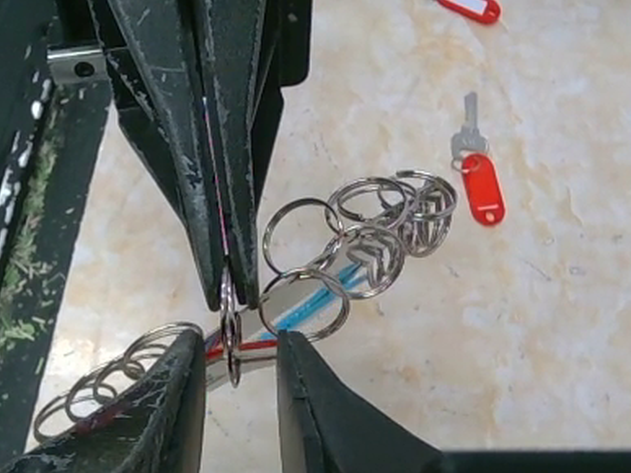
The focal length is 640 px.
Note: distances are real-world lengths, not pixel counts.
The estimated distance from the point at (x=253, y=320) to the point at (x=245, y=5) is 0.08 meters.
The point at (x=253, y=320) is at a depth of 0.17 meters.
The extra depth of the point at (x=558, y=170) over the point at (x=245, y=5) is 0.30 meters.
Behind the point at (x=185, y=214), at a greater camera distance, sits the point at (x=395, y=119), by 0.28 meters.
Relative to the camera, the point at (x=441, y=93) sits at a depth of 0.44 meters.
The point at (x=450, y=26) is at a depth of 0.46 meters.
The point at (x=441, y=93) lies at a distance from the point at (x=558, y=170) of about 0.09 meters.
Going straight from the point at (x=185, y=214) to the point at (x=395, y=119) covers 0.31 meters.
